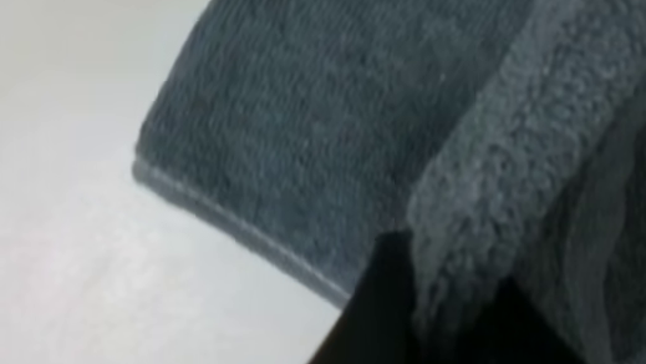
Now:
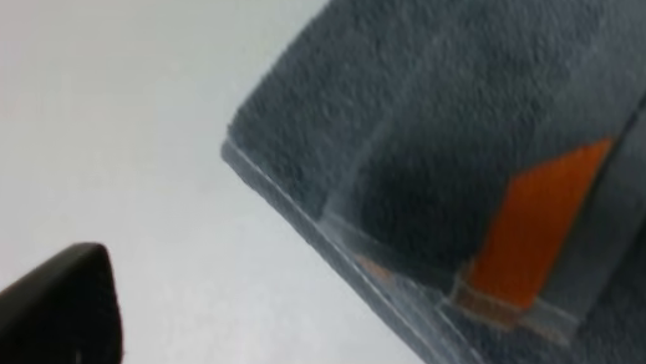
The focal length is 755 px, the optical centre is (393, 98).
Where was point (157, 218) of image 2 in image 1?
out of view
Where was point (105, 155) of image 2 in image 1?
out of view
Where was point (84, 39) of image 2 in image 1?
out of view
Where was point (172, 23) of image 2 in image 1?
out of view
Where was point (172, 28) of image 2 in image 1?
out of view
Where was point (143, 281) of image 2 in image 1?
out of view
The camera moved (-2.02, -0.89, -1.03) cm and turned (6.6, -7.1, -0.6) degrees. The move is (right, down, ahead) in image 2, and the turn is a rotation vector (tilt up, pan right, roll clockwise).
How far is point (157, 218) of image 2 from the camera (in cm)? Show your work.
Same point in image 1: out of view, so can't triangulate
Depth ≈ 24.9 cm
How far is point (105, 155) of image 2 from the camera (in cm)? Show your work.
Same point in image 1: out of view, so can't triangulate
Depth ≈ 25.5 cm
